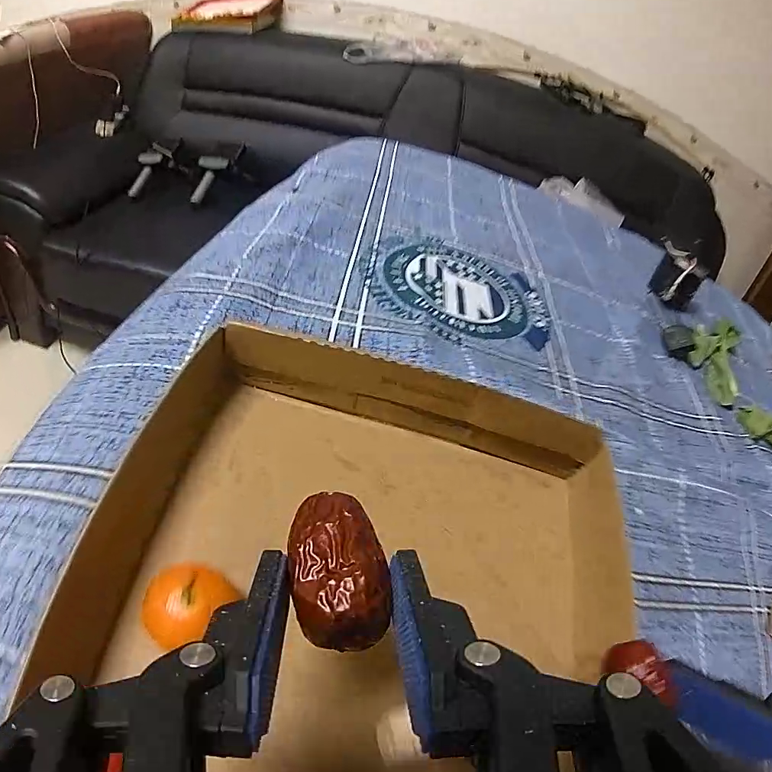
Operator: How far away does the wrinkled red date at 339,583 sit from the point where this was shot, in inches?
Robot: ~4.2in
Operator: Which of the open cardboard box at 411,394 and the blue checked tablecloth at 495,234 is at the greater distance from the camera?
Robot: the blue checked tablecloth
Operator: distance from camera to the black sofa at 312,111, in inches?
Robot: ~41.4in
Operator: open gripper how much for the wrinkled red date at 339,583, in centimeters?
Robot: ~2.5cm
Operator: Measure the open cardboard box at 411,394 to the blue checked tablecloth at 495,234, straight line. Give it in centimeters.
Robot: ~29.9cm
